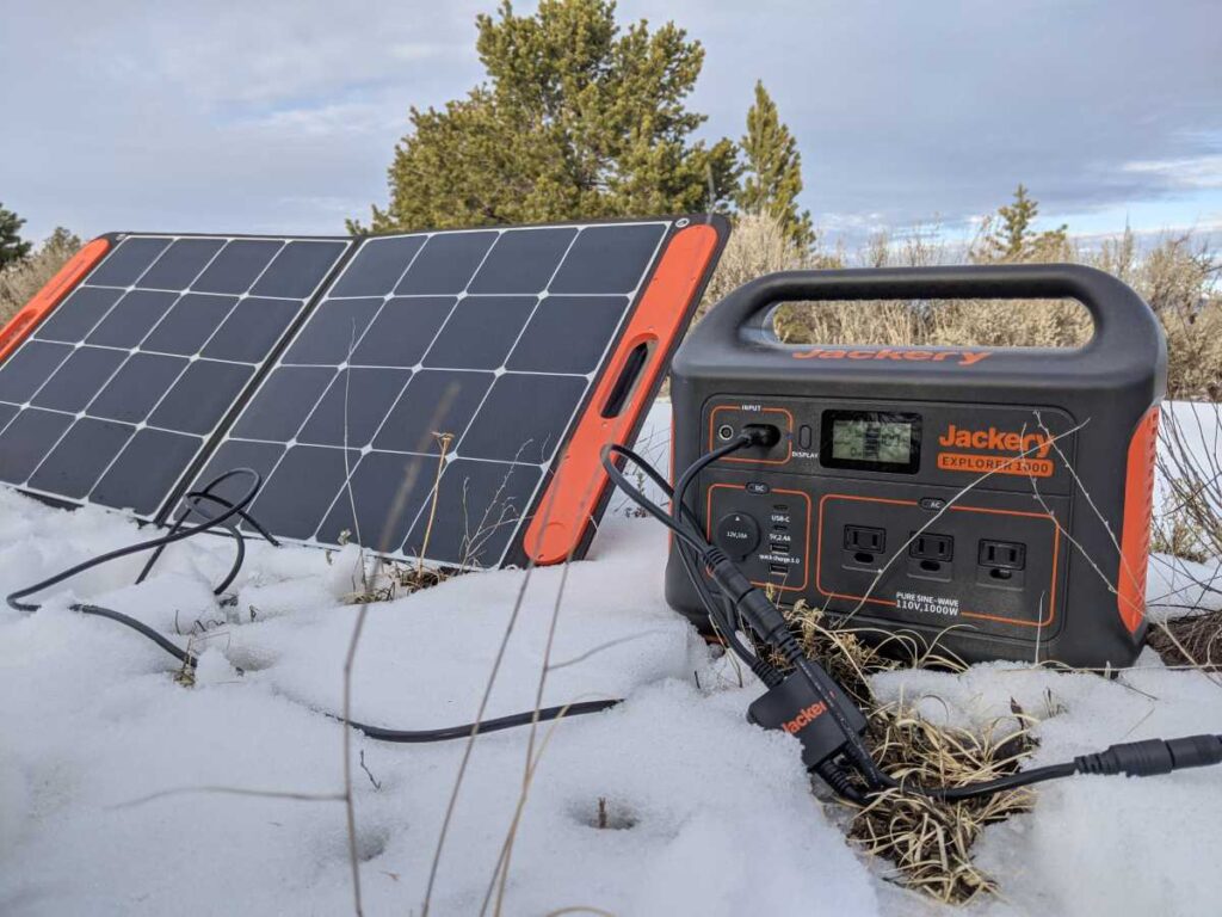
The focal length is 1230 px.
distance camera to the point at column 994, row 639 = 80 centimetres
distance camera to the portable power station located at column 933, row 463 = 80 centimetres
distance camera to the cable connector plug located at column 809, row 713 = 73 centimetres
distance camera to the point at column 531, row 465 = 107 centimetres
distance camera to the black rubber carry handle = 83 centimetres
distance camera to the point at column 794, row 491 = 85 centimetres
